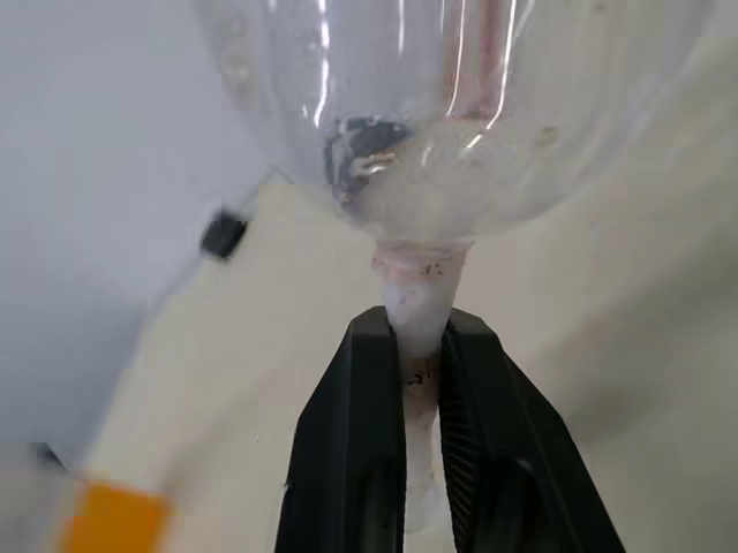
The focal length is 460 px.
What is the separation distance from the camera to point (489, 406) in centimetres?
6.5

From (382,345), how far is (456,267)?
17mm

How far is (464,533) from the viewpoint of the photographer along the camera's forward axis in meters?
0.068

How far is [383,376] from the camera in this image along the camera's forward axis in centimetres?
6.8

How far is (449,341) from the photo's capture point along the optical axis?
0.078 metres

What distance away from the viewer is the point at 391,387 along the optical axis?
0.066 m

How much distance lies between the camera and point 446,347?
0.254 ft

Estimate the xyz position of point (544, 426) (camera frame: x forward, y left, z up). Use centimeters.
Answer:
(6.4, -2.6, -2.1)

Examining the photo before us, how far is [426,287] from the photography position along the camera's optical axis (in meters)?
0.072

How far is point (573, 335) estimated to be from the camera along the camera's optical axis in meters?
0.157

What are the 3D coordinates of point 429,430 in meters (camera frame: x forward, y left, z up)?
(0.086, -0.013, -0.029)

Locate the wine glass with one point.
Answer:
[393, 103]

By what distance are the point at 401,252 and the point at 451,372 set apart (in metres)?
0.022

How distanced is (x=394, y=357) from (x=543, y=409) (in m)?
0.023
